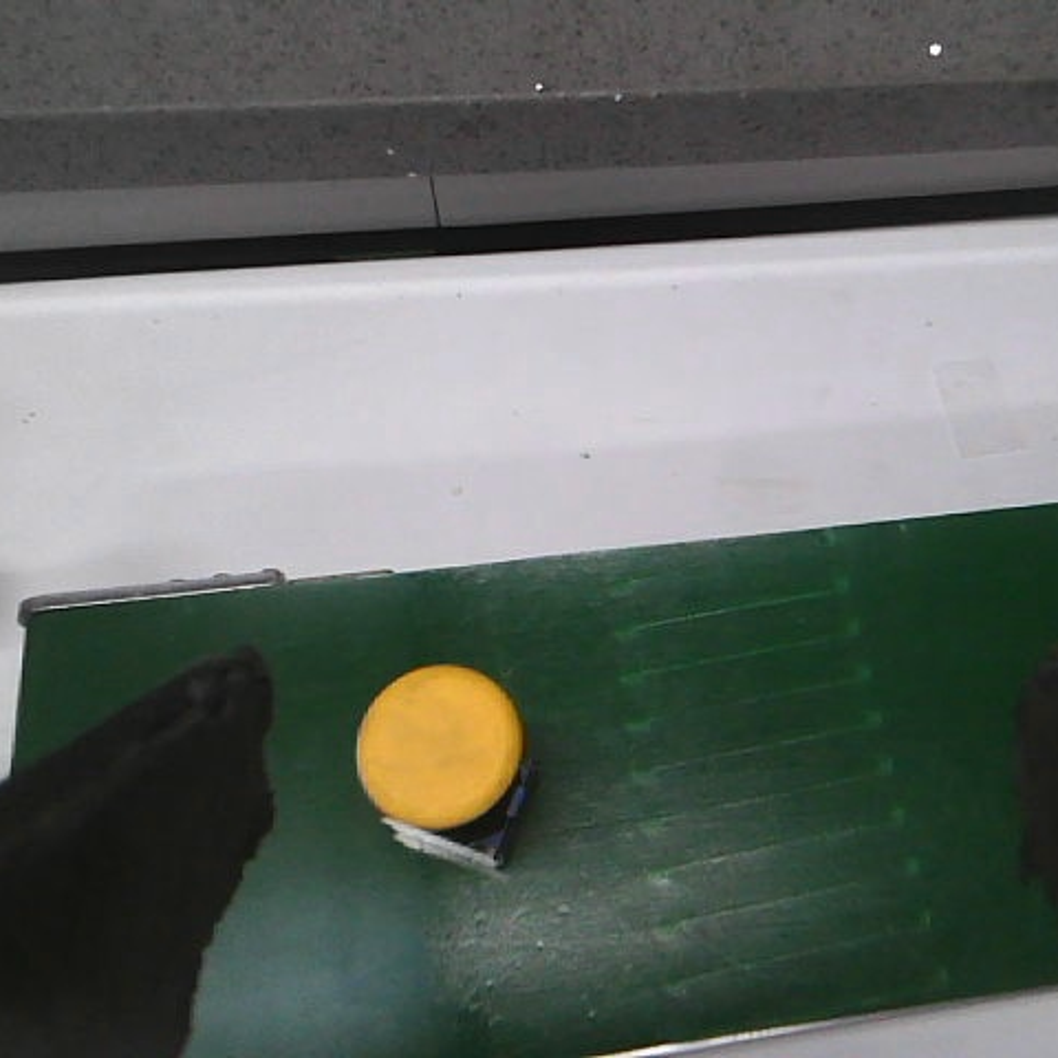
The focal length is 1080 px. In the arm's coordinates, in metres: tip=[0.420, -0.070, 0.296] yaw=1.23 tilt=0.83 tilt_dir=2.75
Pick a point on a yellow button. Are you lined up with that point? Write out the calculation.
Yellow button: at (441, 732)
Where the gripper would land if lowered vertically: (574, 942)
Gap right in the image ≈ -0.036 m
Gap up in the image ≈ 0.038 m
Image right, in the arm's axes = (cos(yaw), sin(yaw)) = (cos(1.23), sin(1.23)) = (0.334, 0.942)
Image up, in the arm's axes = (-sin(yaw), cos(yaw)) = (-0.942, 0.334)
Move = gap right × image right + gap up × image up = -0.036 × (0.334, 0.942) + 0.038 × (-0.942, 0.334) = (-0.048, -0.021) m
Target = tip + move = (0.420, -0.070) + (-0.048, -0.021) = (0.372, -0.091) m
Length of the move = √((-0.048)² + (-0.021)²) = 0.052 m
Lined up (within 0.02 m)? 0.052 ≥ 0.02, so no
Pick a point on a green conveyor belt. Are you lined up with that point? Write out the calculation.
Green conveyor belt: at (770, 836)
Where the gripper would land if lowered vertically: (574, 942)
Gap right in the image ≈ 0.056 m
Gap up in the image ≈ 0.030 m
Image right, in the arm's axes = (cos(yaw), sin(yaw)) = (cos(1.23), sin(1.23)) = (0.334, 0.942)
Image up, in the arm's axes = (-sin(yaw), cos(yaw)) = (-0.942, 0.334)
Move = gap right × image right + gap up × image up = 0.056 × (0.334, 0.942) + 0.030 × (-0.942, 0.334) = (-0.010, 0.063) m
Target = tip + move = (0.420, -0.070) + (-0.010, 0.063) = (0.410, -0.007) m
Length of the move = √((-0.010)² + 0.063²) = 0.064 m
Lined up (within 0.02 m)? 0.064 ≥ 0.02, so no
